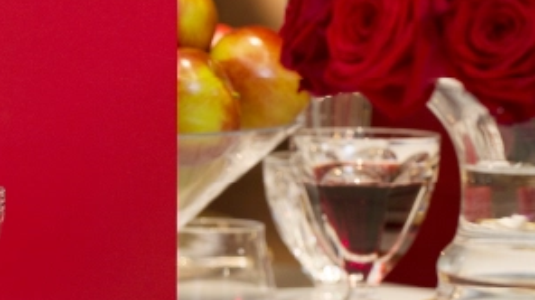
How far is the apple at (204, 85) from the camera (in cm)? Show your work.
Edge pixels: (201, 50), (201, 133)
Real size: about 4.2 cm
Size in the image = 133 - 50 = 83 px
Focal length: about 2980 px
Distance = focal length * real size / size in the image = 2980 * 4.2 / 83 = 150.8 cm
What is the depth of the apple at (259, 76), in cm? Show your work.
Edge pixels: (240, 27), (281, 125)
Real size: about 5.6 cm
Size in the image = sqrt((281 - 240)^2 + (125 - 27)^2) = 106 px
Distance = focal length * real size / size in the image = 2980 * 5.6 / 106 = 157.4 cm
